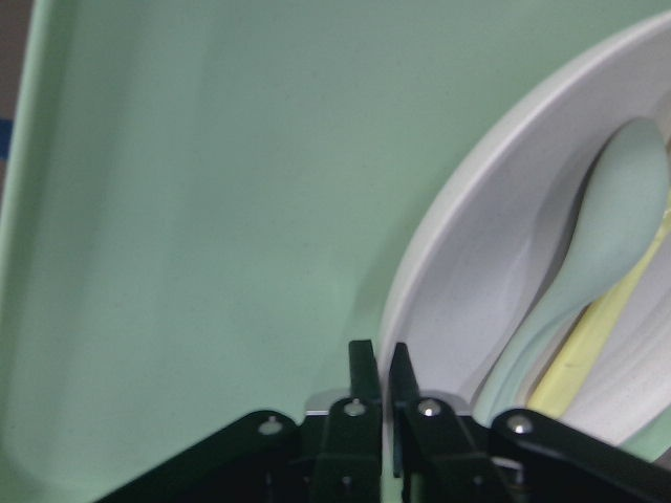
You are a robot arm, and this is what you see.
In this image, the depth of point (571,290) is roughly 19 cm.
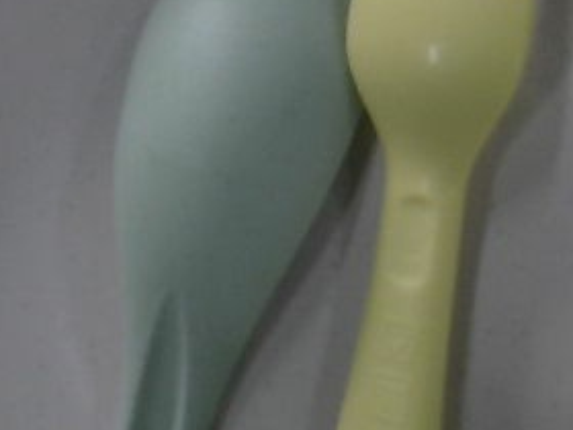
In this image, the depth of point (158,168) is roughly 14 cm.
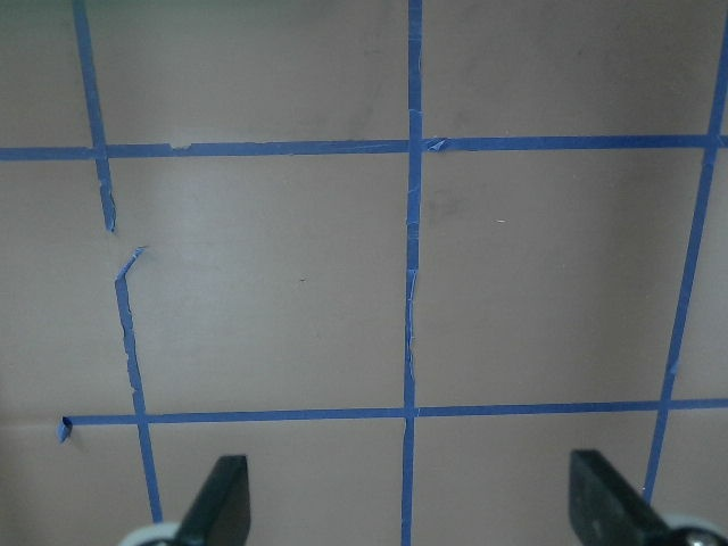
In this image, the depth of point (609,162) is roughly 42 cm.
